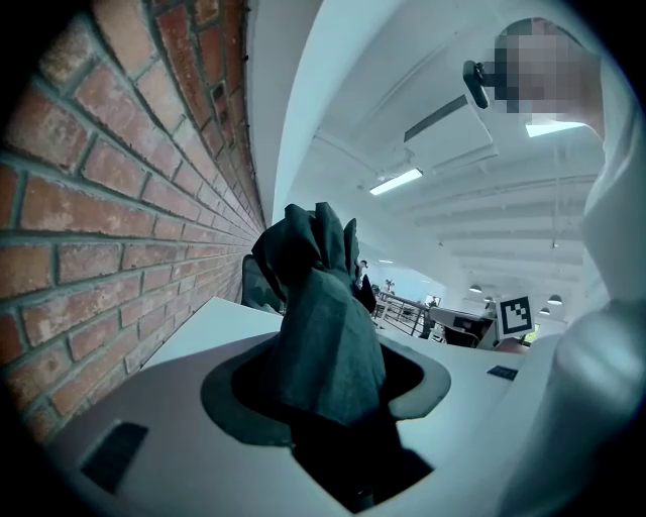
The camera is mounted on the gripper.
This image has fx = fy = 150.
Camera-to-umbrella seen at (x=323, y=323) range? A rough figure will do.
68mm.
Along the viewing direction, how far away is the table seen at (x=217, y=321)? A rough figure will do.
540mm.
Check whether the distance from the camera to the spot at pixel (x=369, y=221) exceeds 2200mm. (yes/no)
Yes.
